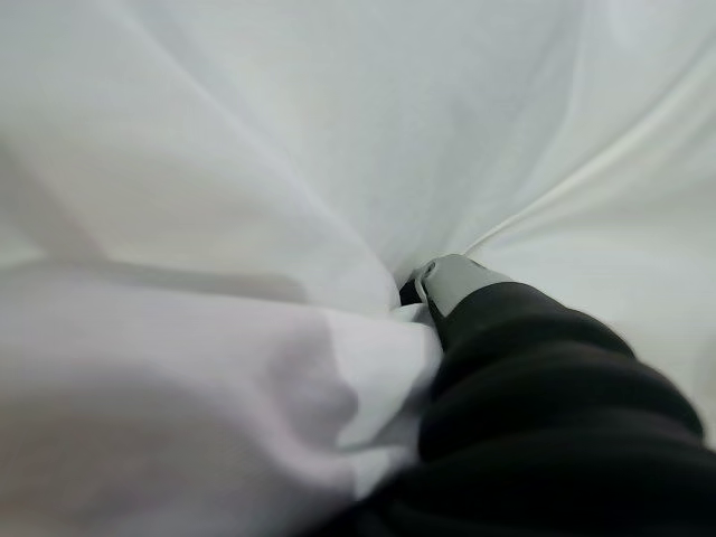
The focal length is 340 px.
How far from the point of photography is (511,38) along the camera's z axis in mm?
125

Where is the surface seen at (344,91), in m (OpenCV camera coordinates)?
(-0.002, -0.061, 0.116)

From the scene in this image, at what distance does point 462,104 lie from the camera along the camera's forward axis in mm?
123

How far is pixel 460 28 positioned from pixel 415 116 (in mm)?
35

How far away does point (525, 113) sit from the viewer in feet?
0.423

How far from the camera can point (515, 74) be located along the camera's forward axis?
12.7cm

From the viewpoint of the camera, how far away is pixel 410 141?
4.79 inches

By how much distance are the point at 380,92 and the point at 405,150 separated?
0.021 metres

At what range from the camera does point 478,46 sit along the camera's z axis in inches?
4.85

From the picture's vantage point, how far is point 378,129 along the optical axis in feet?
0.393

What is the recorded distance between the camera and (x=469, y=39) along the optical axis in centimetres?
12.2

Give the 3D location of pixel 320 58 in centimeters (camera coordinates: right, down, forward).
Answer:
(-1.0, -7.0, 11.4)

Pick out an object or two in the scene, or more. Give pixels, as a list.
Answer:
- cover [224, 380]
